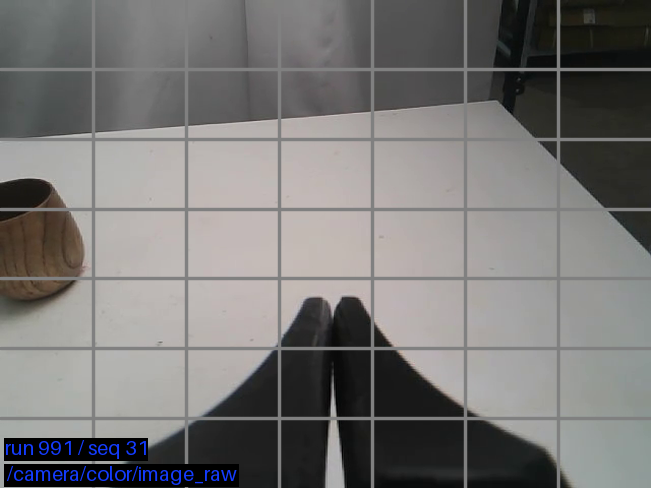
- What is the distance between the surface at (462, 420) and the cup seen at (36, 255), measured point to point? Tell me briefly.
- About 38.2 centimeters, straight-line.
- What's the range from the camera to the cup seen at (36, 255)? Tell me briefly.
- Depth: 37.1 centimeters.
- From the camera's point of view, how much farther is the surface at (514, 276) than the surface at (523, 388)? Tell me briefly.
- Looks like 8.6 centimeters.
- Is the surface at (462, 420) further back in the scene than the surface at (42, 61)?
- no
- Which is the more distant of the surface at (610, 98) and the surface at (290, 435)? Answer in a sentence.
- That would be the surface at (610, 98).
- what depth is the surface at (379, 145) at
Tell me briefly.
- 59.8 centimeters or so.
